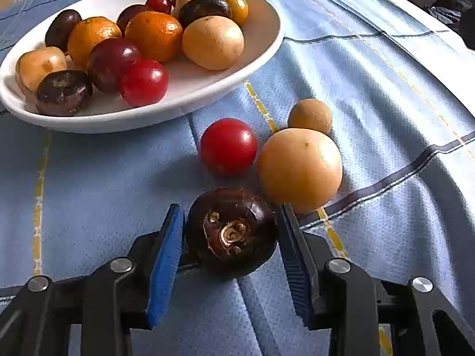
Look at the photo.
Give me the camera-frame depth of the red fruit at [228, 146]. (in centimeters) 14.5 centimeters or so.
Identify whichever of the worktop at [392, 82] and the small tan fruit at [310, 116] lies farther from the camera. It's the worktop.
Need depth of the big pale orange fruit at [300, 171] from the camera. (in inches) The big pale orange fruit at [300, 171] sits about 5.2 inches away.
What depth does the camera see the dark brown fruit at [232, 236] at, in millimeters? 112 millimeters, roughly.
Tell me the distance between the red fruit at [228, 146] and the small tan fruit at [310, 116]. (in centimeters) My estimate is 5.5 centimeters.
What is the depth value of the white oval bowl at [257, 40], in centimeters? 22.7 centimeters, roughly.
